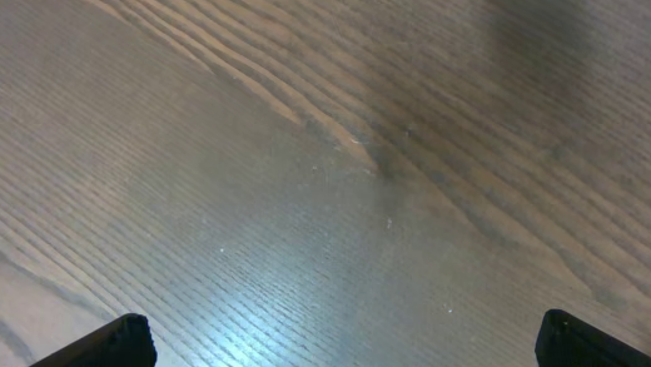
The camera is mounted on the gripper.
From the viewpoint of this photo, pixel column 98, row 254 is 29 centimetres away.
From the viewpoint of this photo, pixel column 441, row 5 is 28 centimetres away.
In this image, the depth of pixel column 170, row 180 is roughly 29 centimetres.
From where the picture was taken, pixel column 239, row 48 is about 29 centimetres away.
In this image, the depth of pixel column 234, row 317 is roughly 28 centimetres.
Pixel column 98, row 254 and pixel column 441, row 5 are 30 centimetres apart.
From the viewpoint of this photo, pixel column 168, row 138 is 29 centimetres away.
